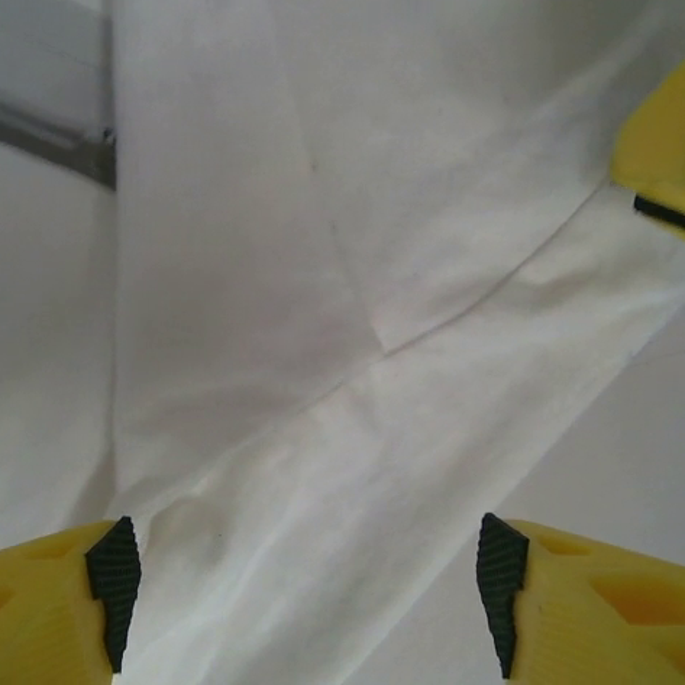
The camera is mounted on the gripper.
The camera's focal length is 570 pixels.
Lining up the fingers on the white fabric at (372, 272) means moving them 0.019 m right and 0.019 m up.
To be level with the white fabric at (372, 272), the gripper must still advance 0.083 m.
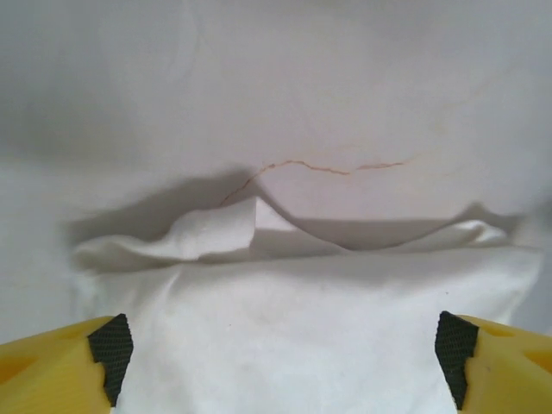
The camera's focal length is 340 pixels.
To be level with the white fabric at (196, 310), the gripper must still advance 0.047 m.
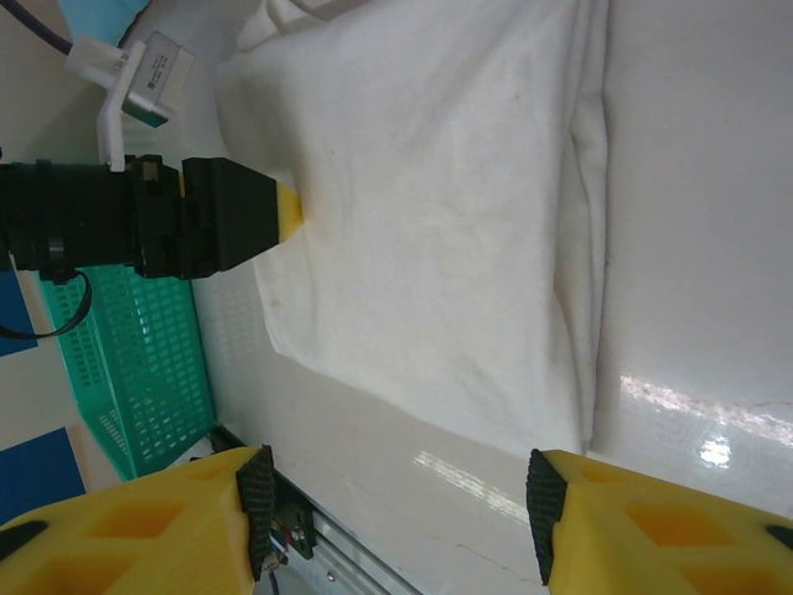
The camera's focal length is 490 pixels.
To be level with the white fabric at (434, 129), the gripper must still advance 0.153 m.
